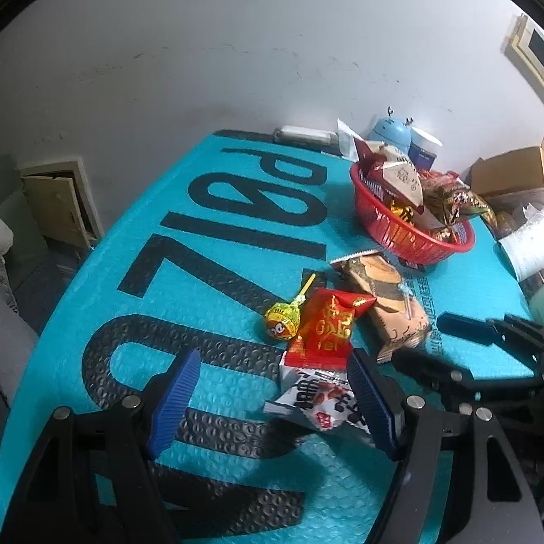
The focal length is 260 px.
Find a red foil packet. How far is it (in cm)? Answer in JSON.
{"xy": [322, 344], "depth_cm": 17.1}
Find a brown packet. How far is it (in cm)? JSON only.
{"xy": [398, 316], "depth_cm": 18.8}
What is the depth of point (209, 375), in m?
0.163
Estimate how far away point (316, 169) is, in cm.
37.4
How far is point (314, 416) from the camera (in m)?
0.130
